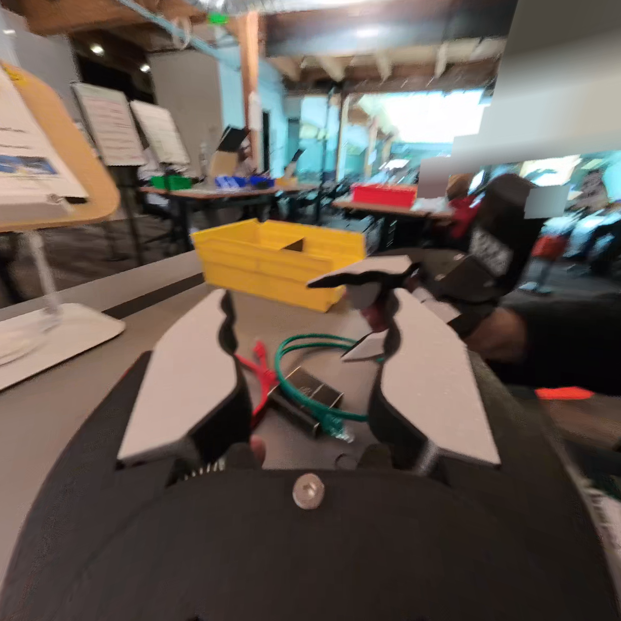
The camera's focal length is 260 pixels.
Given pixel 161,187 and pixel 44,349, return the one closer to the camera. pixel 44,349
Given pixel 63,135 and pixel 144,12, return the one closer to the camera. pixel 63,135
Given pixel 100,125 and pixel 190,533, return the one closer to the camera. pixel 190,533
